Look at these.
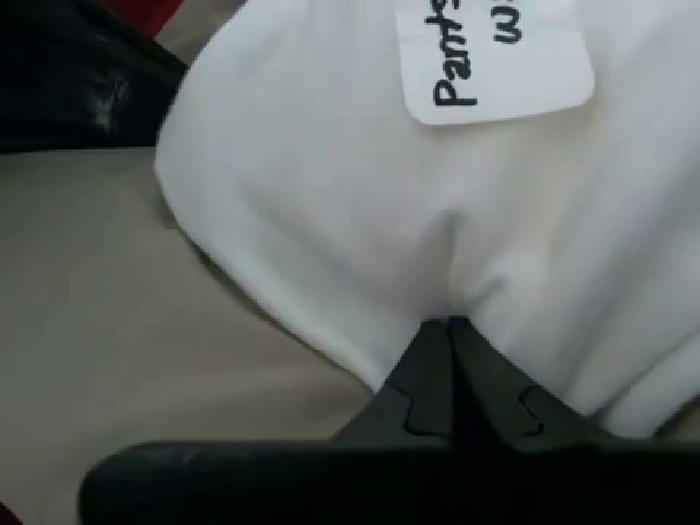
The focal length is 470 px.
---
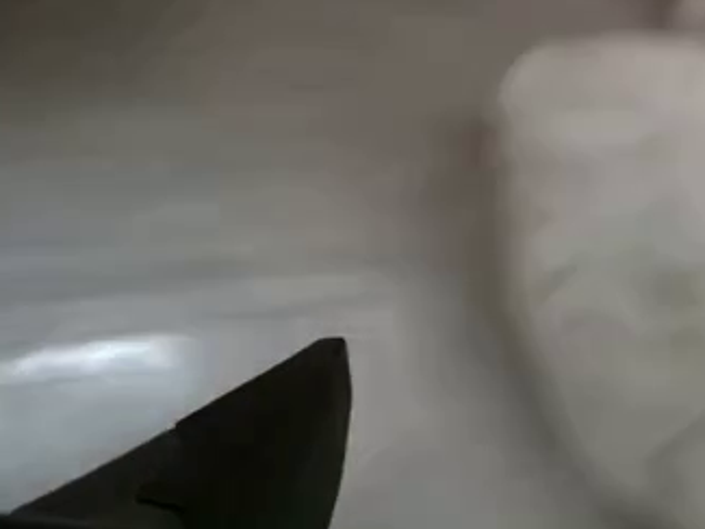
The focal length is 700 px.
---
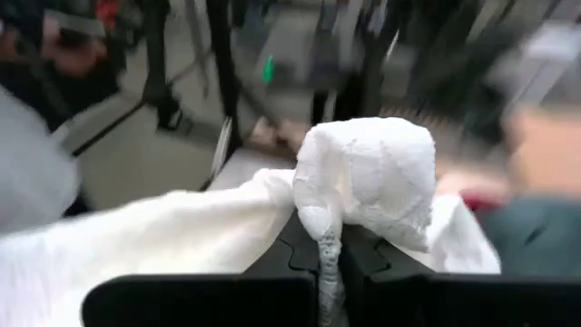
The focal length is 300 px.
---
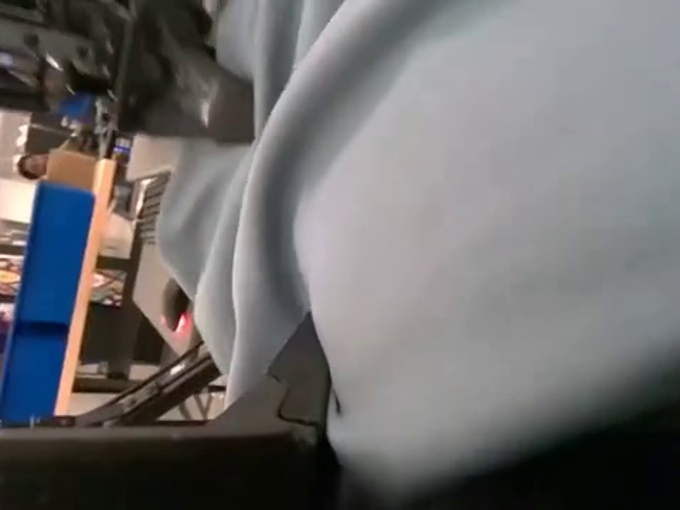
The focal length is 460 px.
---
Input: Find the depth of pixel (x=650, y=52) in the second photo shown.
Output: I'd estimate 17.0 cm.
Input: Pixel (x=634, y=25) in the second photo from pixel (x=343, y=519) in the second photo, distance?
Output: About 17.4 cm.
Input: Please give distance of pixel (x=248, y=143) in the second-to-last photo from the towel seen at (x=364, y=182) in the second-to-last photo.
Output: Roughly 84.3 cm.
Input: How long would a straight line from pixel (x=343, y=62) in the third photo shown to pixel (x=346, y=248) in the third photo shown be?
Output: ~122.4 cm
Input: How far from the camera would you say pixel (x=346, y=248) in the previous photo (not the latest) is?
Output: 6.9 cm or so.
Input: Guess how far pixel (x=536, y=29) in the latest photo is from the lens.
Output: It's about 8.0 cm away.
